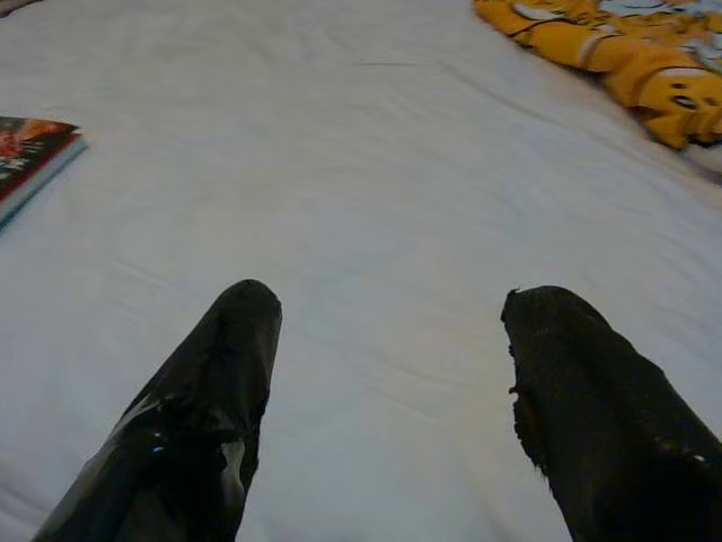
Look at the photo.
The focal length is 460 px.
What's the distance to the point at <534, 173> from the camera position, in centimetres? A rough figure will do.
About 47 centimetres.

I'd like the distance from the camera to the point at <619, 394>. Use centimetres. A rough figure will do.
Maybe 6 centimetres.

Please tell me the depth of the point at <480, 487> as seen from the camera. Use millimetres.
Looks like 256 millimetres.

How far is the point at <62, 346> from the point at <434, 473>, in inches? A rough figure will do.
It comes to 10 inches.

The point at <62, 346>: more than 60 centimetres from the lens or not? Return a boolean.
false

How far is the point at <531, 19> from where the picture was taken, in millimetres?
Around 723 millimetres.

